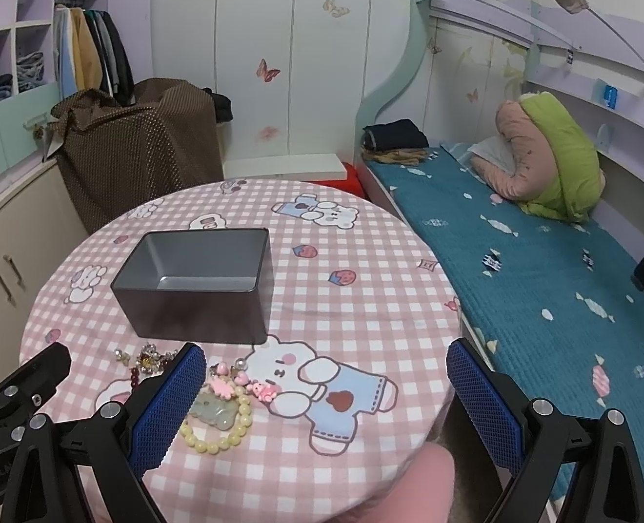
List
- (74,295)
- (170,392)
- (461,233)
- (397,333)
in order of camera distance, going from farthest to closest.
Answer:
(461,233)
(74,295)
(397,333)
(170,392)

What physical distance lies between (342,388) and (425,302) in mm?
138

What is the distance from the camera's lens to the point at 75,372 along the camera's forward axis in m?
0.218

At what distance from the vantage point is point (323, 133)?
5.311 ft

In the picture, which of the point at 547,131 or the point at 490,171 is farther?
the point at 490,171

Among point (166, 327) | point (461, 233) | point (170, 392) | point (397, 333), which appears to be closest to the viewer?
point (170, 392)

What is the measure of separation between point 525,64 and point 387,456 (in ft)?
7.515

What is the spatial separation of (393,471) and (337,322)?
15.4cm

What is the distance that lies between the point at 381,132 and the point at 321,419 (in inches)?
58.34

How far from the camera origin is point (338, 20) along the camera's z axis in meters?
1.212

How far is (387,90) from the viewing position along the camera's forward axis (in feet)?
4.817

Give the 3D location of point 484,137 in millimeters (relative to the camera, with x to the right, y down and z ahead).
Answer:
(1085, -832, 1684)

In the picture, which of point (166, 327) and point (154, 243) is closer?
point (166, 327)

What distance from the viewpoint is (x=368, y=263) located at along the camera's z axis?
369 mm

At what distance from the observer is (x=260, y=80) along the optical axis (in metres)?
1.377

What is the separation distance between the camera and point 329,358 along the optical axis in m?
0.261

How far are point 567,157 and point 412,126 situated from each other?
2.710ft

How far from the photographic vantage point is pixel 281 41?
125.6 centimetres

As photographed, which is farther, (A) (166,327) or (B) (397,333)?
(B) (397,333)

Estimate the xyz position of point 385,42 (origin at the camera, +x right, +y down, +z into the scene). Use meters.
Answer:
(0.344, -1.197, 1.308)

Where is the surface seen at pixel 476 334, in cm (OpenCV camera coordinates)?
(37.2, 17.5, 64.3)

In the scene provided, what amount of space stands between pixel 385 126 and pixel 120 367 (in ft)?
5.187

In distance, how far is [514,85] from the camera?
1451mm
